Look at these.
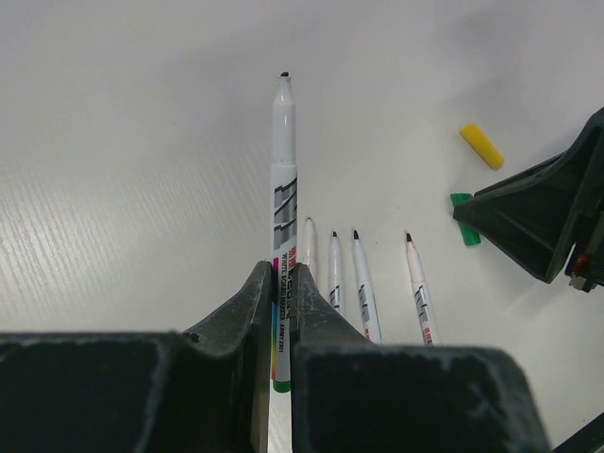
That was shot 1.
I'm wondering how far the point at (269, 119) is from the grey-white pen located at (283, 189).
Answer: 0.150 m
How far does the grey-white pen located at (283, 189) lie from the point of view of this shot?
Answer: 0.130 m
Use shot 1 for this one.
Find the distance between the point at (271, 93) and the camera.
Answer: 0.267 m
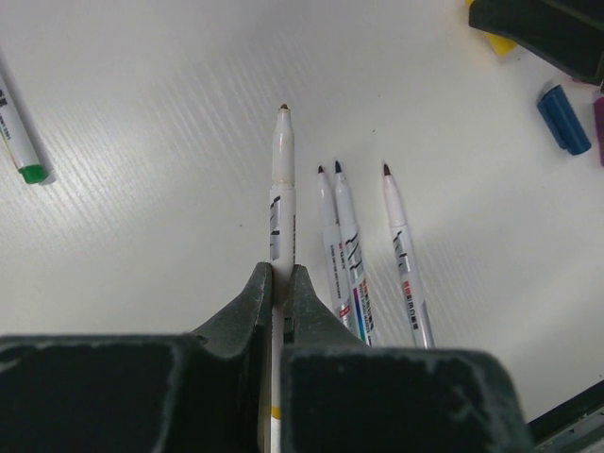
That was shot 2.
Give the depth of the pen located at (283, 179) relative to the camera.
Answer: 0.138 m
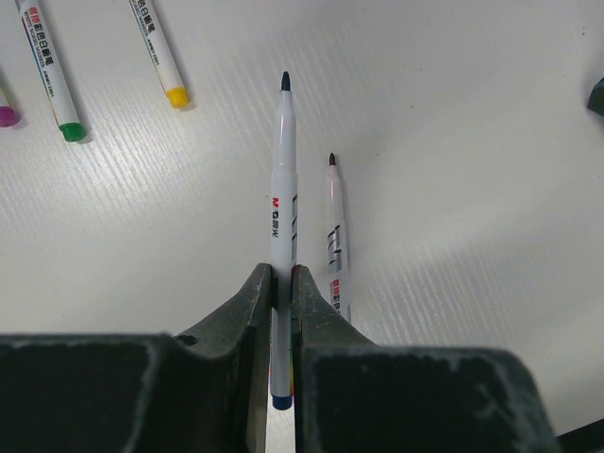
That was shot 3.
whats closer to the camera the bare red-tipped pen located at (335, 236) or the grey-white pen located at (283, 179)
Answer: the grey-white pen
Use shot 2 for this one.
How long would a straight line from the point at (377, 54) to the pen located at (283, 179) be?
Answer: 0.116 m
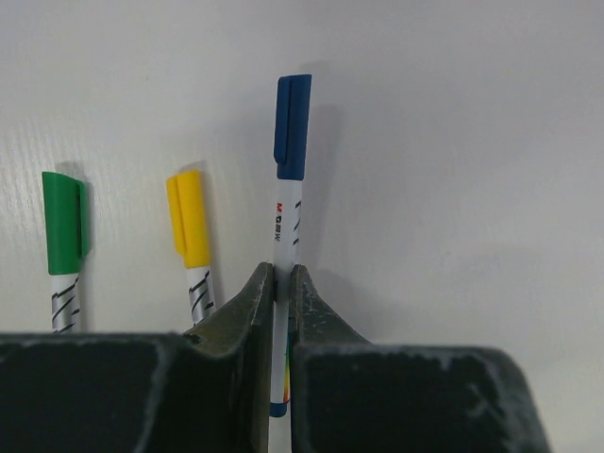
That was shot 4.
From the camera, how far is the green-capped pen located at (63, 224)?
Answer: 0.147 m
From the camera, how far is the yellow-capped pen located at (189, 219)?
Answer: 0.152 m
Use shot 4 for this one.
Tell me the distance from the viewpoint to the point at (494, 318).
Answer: 0.174 m
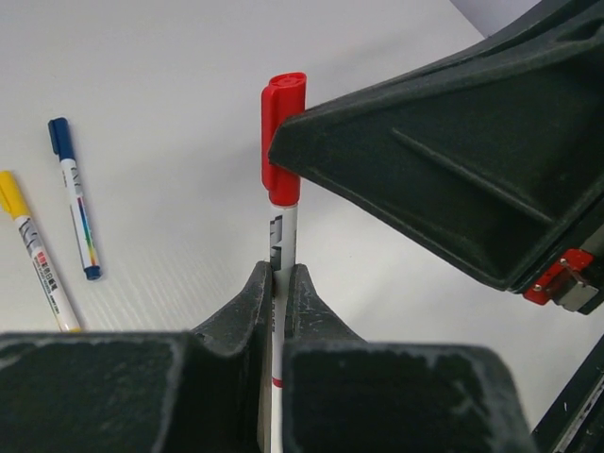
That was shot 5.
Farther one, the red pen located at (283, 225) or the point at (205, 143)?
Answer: the point at (205, 143)
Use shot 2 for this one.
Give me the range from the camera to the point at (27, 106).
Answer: 0.191 m
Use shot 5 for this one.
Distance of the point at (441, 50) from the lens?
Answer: 0.495 m
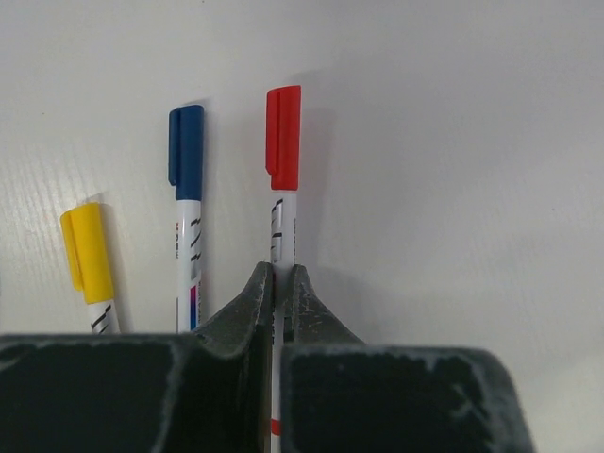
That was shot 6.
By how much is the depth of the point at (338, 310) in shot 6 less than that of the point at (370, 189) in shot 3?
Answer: 0.039 m
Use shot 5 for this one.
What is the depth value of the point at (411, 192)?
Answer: 0.106 m
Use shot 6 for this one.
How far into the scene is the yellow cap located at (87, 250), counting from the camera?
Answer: 0.150 m
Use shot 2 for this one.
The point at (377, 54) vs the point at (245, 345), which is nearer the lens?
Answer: the point at (245, 345)
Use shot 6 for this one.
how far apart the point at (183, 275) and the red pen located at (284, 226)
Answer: 0.048 m
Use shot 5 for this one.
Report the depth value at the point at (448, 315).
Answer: 0.332 m
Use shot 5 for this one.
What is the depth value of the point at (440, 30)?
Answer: 0.514 m
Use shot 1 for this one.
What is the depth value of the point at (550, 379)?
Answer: 0.280 m
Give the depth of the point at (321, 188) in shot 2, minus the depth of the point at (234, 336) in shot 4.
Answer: 0.129 m
